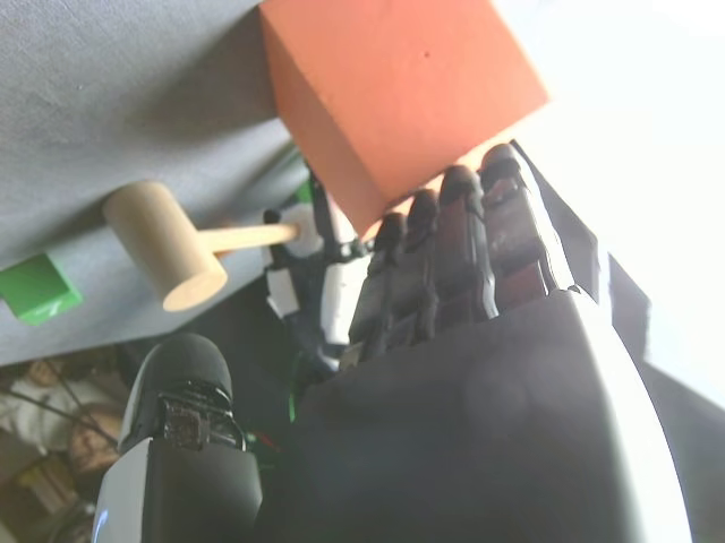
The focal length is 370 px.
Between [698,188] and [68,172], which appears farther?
[698,188]

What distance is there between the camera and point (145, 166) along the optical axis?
0.21m

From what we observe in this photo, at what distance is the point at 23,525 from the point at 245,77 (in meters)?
2.34

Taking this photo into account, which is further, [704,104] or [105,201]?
[704,104]

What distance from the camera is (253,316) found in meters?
0.78

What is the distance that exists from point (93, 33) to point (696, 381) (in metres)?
0.88

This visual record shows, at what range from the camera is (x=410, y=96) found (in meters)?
0.17

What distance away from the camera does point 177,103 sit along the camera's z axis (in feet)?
0.61

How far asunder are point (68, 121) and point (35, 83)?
0.03m

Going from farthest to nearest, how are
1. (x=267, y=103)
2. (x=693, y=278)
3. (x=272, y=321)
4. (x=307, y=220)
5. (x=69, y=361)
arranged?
(x=69, y=361)
(x=272, y=321)
(x=693, y=278)
(x=307, y=220)
(x=267, y=103)

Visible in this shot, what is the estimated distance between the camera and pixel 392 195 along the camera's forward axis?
16.2cm

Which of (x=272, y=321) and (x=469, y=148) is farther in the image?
(x=272, y=321)

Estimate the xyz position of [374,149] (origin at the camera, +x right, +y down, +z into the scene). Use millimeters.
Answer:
(-6, -61, 163)

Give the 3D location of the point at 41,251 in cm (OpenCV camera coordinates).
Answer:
(-21.1, -2.3, 22.3)

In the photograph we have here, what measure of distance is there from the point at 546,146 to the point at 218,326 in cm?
68.1

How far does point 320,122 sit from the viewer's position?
18.2 centimetres

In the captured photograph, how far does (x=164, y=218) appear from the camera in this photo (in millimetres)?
222

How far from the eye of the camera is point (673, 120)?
1.390 feet

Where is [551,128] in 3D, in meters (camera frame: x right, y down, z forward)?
(0.236, -0.232, 0.538)

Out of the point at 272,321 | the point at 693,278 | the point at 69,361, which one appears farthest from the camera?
the point at 69,361

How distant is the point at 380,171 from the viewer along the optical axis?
16.2 cm

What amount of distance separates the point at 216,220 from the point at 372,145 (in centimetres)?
24.9

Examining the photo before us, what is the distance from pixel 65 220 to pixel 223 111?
11.0 centimetres
